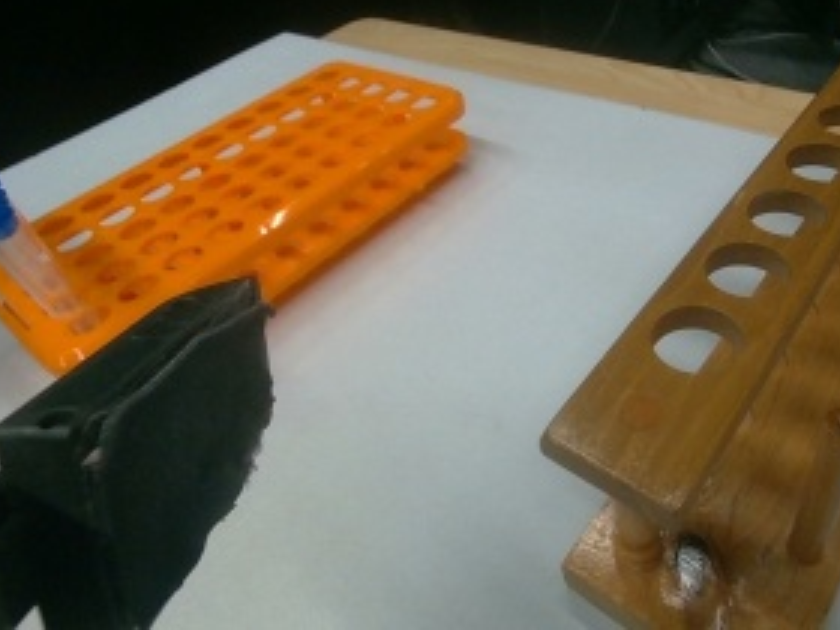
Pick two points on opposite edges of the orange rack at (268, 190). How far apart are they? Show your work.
Physical span ≈ 23.8 cm
Opposite edges: (17, 335), (457, 97)
Span in the image = √((457 − 17)² + (335 − 97)²) = 500 px
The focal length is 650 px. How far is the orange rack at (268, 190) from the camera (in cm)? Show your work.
Depth = focal length × physical span / span in the image = 650 × 23.8 / 500 = 30.9 cm
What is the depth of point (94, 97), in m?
1.06
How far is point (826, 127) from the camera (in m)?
0.24
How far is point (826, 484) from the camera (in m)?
0.16
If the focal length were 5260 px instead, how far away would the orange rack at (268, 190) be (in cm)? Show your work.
Depth = focal length × physical span / span in the image = 5260 × 23.8 / 500 = 250.4 cm
